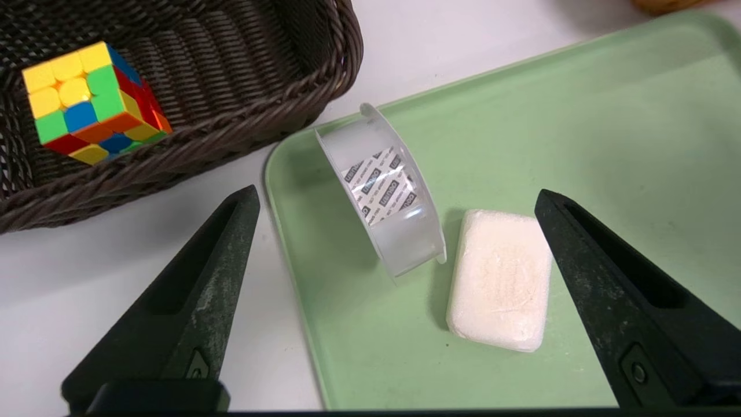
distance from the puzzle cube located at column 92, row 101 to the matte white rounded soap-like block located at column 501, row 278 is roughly 28.1 centimetres
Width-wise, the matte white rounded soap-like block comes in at 6.0 centimetres.
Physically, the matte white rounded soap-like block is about 8.5 centimetres in length.
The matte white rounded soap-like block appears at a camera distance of 23.6 centimetres.
